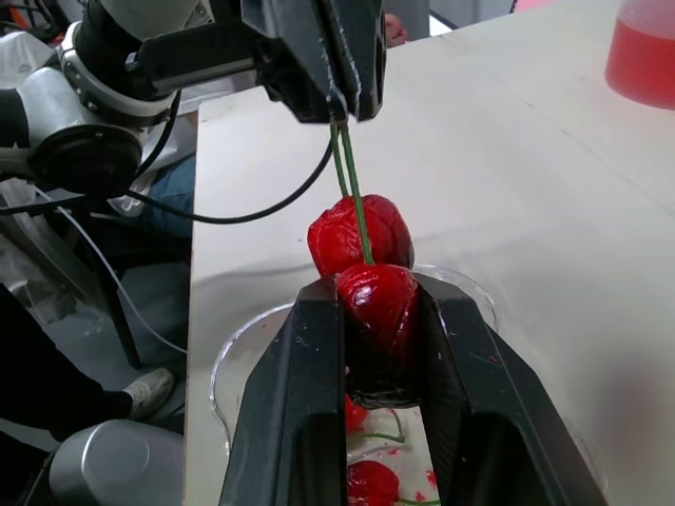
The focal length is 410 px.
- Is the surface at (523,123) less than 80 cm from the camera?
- yep
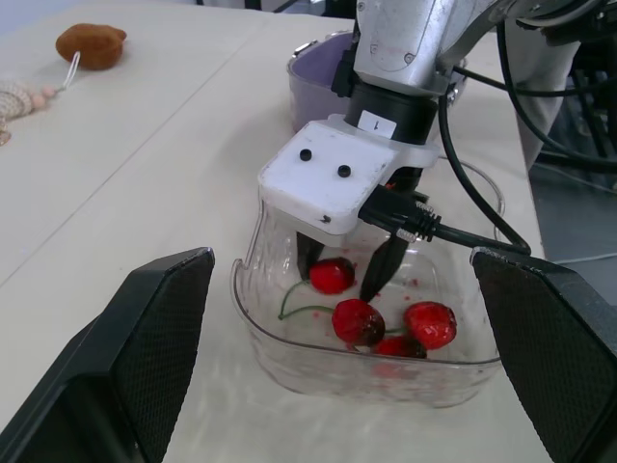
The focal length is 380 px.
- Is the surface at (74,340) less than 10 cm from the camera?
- yep
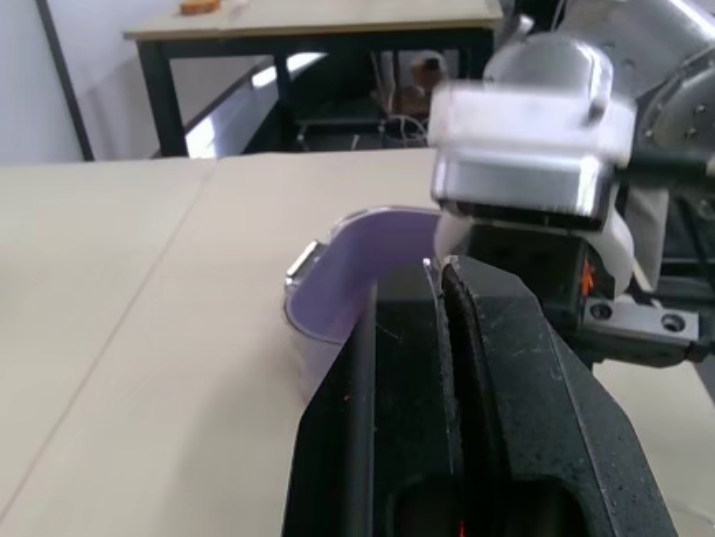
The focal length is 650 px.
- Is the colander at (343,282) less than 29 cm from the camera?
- nope
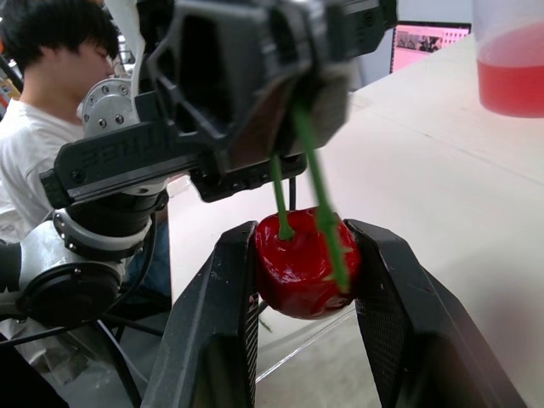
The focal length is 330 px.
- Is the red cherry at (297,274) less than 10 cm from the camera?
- yep
